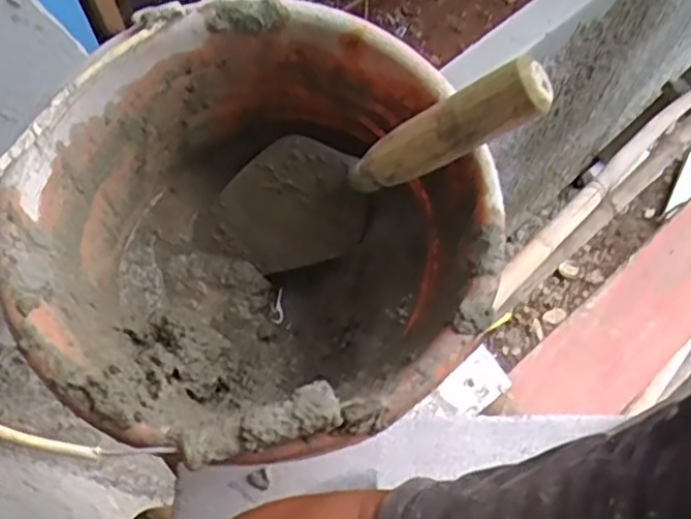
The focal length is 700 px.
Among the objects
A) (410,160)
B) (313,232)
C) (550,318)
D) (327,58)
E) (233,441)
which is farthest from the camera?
(550,318)

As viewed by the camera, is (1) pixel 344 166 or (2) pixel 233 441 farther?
(1) pixel 344 166

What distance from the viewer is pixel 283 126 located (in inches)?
20.45

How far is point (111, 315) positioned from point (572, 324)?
418mm

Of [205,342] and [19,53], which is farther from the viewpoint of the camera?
[19,53]

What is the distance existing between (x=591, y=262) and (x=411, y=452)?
2389 millimetres

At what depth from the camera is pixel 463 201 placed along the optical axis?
429mm

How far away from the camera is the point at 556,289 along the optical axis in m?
2.593

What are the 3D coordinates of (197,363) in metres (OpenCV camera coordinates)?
(-0.098, 0.069, 0.467)

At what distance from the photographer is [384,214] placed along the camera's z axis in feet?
1.624

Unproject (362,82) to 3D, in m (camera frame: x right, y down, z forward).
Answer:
(0.011, -0.118, 0.468)

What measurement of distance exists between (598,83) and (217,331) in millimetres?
1853

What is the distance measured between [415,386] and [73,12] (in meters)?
1.910

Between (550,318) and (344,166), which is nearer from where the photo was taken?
(344,166)

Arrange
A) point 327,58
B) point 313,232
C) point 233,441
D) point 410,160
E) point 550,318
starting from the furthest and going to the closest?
point 550,318 > point 313,232 > point 327,58 > point 410,160 > point 233,441

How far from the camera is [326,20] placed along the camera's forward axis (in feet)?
1.438

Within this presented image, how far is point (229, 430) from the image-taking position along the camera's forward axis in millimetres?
338

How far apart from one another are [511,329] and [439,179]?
85.27 inches

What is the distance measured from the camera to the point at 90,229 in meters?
0.464

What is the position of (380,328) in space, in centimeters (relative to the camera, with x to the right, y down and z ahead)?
(2.4, 4.7, 47.7)

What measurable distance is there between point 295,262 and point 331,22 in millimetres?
175

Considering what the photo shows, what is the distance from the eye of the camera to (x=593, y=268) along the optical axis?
2.679 metres

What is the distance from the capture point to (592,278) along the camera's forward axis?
266.4 cm
